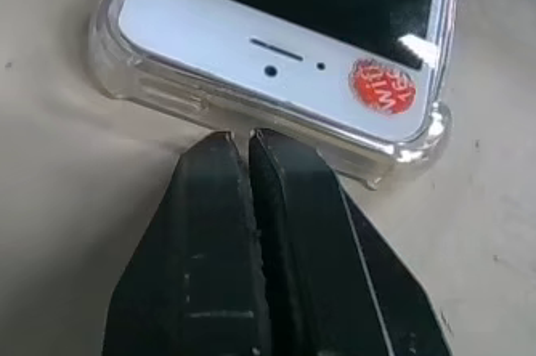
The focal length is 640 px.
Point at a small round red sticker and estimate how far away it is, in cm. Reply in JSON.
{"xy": [385, 89], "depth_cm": 10.5}
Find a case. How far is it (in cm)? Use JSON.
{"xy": [132, 74], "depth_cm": 10.2}
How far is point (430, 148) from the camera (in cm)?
10.5
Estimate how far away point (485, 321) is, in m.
0.097
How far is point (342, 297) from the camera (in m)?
0.061
